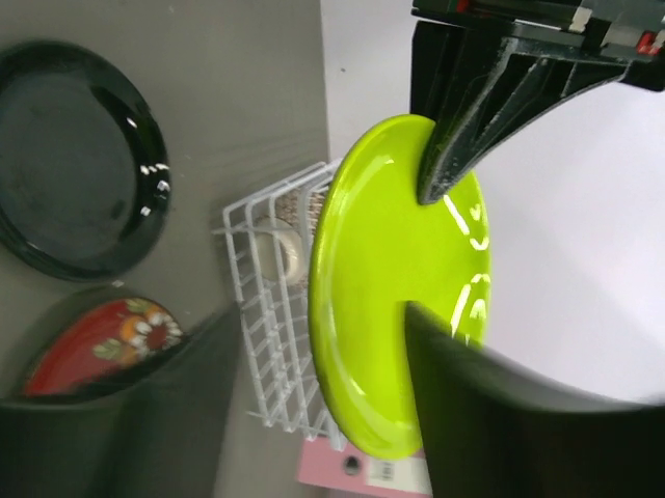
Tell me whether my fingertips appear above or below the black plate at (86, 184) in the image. Below
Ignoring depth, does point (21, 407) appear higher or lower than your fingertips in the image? Lower
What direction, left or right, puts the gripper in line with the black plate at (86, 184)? Left
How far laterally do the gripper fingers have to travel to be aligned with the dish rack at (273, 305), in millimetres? Left 75 mm
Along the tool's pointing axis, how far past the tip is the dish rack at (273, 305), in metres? Approximately 0.222 m
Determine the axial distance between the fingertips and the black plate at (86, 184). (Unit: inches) Approximately 5.1 in
